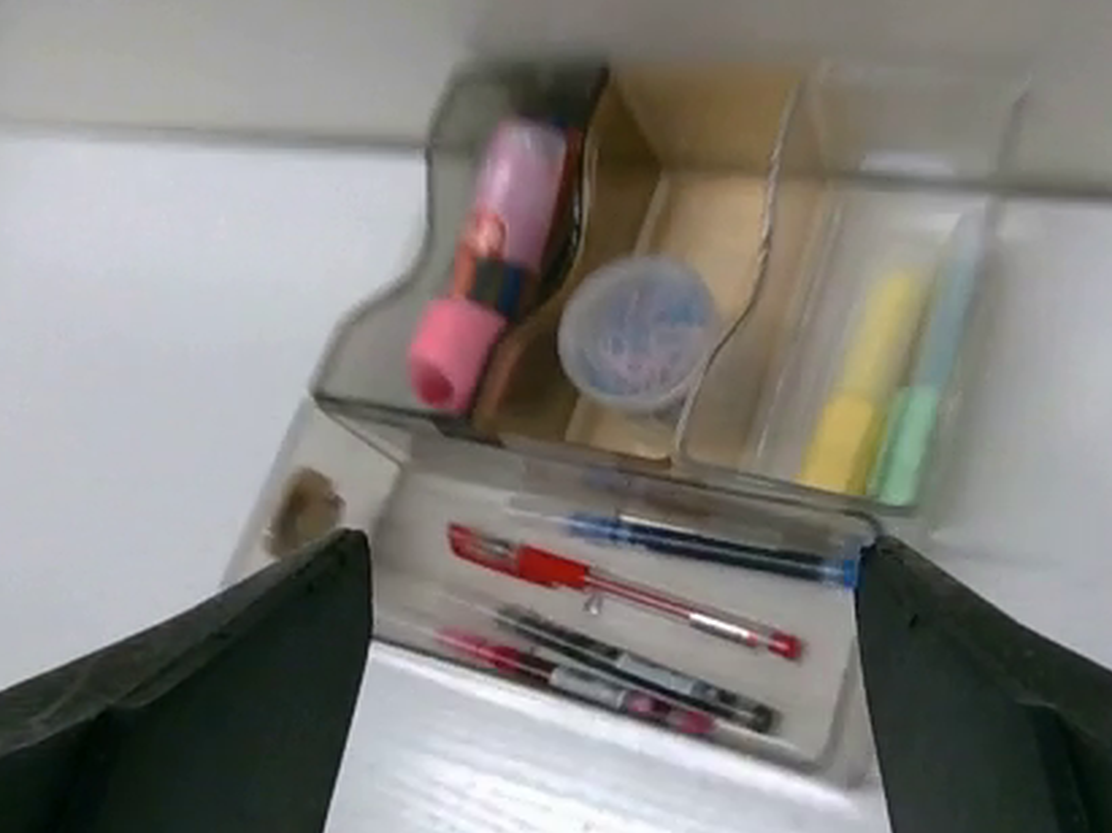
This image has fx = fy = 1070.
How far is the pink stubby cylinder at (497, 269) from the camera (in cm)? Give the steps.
Actual size ≈ 3.6 cm
Opposite edges: (456, 253), (535, 284)
Apparent size = √((535 - 456)² + (284 - 253)²) = 85 px
Depth = focal length × actual size / apparent size = 1070 × 3.6 / 85 = 45.3 cm
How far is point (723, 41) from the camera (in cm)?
38.9
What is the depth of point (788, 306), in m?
0.41
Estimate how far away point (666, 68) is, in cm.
41.2
